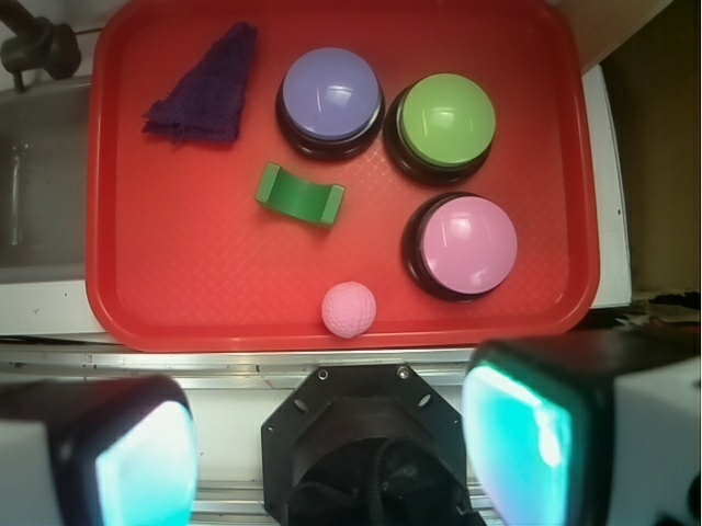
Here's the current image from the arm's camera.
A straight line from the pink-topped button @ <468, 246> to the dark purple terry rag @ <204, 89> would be 24.7cm long.
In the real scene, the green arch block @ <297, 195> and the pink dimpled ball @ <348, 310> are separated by 10.0cm, point to point.
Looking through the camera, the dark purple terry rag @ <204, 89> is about 29.1cm away.
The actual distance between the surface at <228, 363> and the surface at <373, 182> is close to 19.4cm.
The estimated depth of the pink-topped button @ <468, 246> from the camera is 27.4cm.
